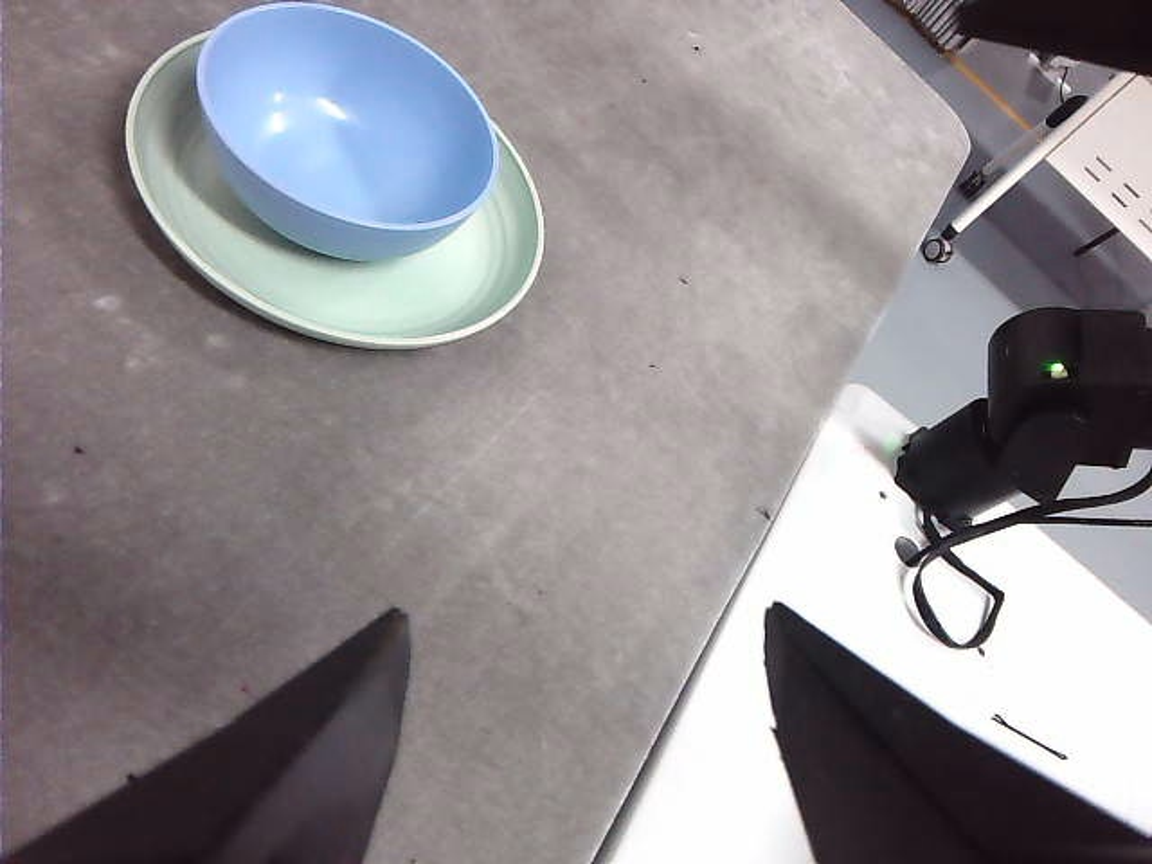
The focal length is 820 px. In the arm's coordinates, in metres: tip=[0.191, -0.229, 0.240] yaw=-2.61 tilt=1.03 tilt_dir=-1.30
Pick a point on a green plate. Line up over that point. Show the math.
Green plate: at (438, 296)
Going straight down, the gripper lands at: (345, 851)
Gap right in the picture ≈ 0.001 m
Gap up in the picture ≈ 0.252 m
Picture right, in the arm's axes = (cos(yaw), sin(yaw)) = (cos(-2.61), sin(-2.61)) = (-0.862, -0.507)
Picture up, in the arm's axes = (-sin(yaw), cos(yaw)) = (0.507, -0.862)
Move = gap right × picture right + gap up × picture up = 0.001 × (-0.862, -0.507) + 0.252 × (0.507, -0.862) = (0.127, -0.218) m
New position = tip + move = (0.191, -0.229) + (0.127, -0.218) = (0.318, -0.447) m
Length of the move = √(0.127² + (-0.218)²) = 0.252 m
Lined up before the move (within 0.02 m)? 0.252 ≥ 0.02, so no
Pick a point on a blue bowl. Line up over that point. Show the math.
Blue bowl: at (353, 143)
Going straight down, the gripper lands at: (345, 851)
Gap right in the picture ≈ -0.056 m
Gap up in the picture ≈ 0.331 m
Picture right, in the arm's axes = (cos(yaw), sin(yaw)) = (cos(-2.61), sin(-2.61)) = (-0.862, -0.507)
Picture up, in the arm's axes = (-sin(yaw), cos(yaw)) = (0.507, -0.862)
Move = gap right × picture right + gap up × picture up = -0.056 × (-0.862, -0.507) + 0.331 × (0.507, -0.862) = (0.216, -0.257) m
New position = tip + move = (0.191, -0.229) + (0.216, -0.257) = (0.407, -0.486) m
Length of the move = √(0.216² + (-0.257)²) = 0.336 m
Lined up before the move (within 0.02 m)? 0.336 ≥ 0.02, so no
